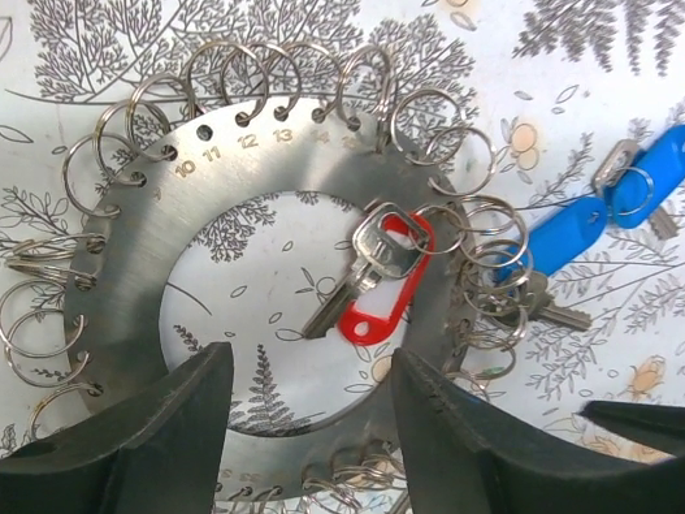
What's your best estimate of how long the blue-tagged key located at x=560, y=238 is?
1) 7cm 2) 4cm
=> 2) 4cm
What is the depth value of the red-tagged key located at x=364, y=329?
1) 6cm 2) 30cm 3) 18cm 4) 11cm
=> 3) 18cm
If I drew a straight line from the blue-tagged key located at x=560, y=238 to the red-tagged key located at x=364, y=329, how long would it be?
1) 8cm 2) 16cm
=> 1) 8cm
